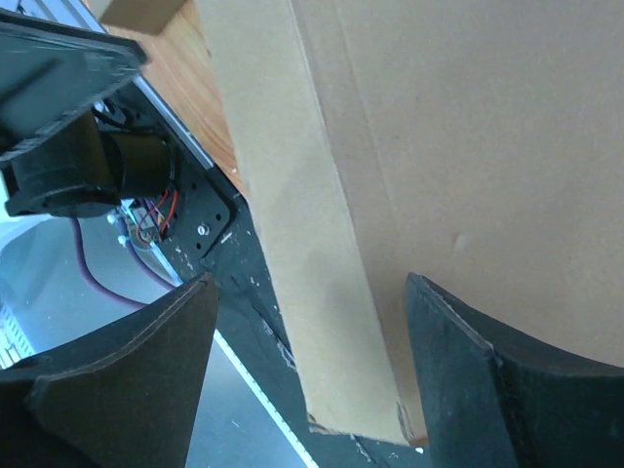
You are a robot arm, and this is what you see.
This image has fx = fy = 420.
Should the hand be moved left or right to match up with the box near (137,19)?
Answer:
Left.
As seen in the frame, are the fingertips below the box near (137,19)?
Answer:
Yes.
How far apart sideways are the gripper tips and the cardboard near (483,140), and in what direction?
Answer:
7.7 cm right.
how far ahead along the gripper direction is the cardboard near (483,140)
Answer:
~5.9 cm.
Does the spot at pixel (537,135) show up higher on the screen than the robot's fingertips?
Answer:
Yes.
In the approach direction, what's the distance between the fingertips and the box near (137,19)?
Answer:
~30.2 cm.
